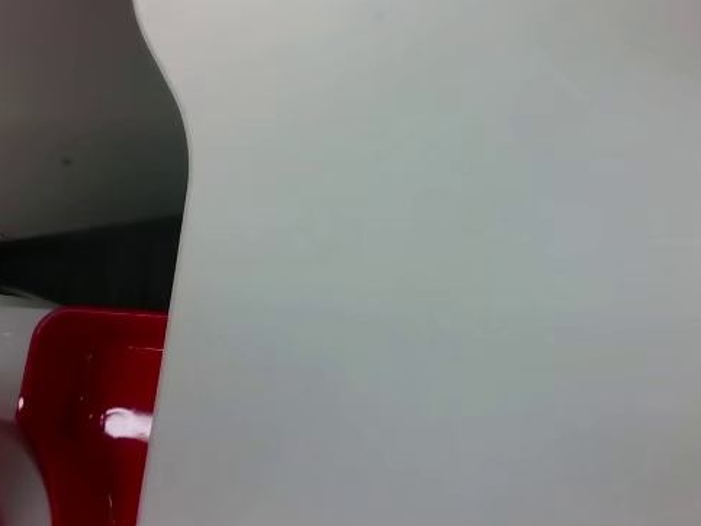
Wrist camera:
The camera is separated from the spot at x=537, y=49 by 221mm.
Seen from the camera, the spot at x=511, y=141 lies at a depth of 214mm.
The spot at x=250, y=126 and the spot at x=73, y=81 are 502mm apart.
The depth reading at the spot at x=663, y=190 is 206mm.
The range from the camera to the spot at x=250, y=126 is 224mm.
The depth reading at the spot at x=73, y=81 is 680mm.
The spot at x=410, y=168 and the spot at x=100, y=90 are 529mm apart.
